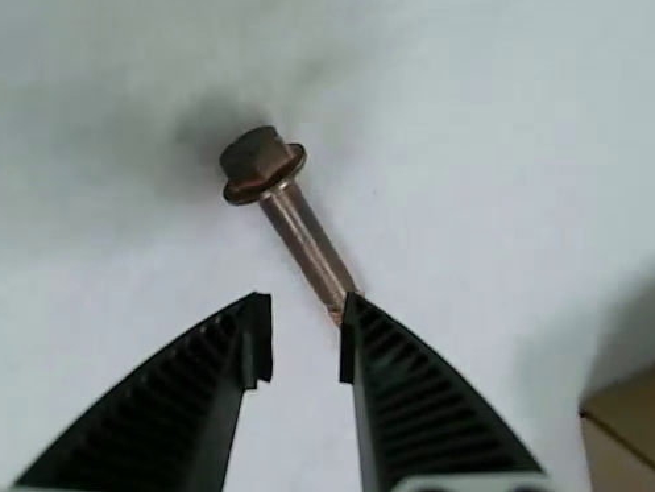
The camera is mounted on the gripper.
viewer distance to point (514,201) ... 17.1 cm
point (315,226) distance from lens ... 14.8 cm
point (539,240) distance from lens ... 17.8 cm
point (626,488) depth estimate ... 19.4 cm
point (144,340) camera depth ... 14.7 cm
